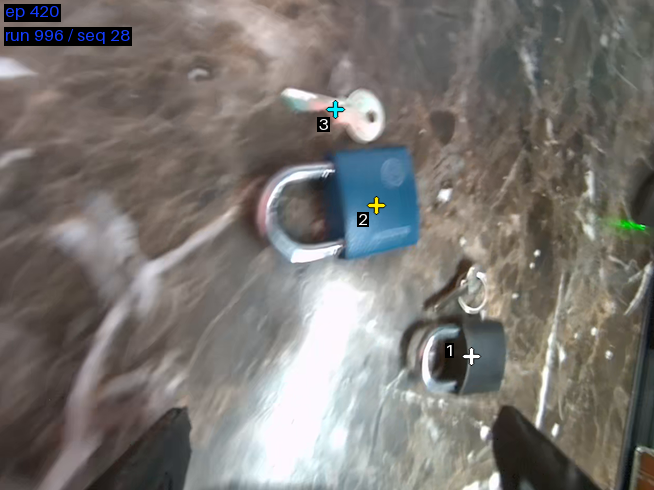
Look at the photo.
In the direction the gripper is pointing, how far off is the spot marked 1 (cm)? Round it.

5 cm

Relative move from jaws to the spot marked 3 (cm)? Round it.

0 cm to the right; 6 cm up; 8 cm forward

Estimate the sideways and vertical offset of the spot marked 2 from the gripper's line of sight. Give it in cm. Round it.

2 cm to the right; 4 cm up

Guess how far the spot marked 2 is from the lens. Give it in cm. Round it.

13 cm

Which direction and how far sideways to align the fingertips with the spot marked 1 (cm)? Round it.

6 cm to the right

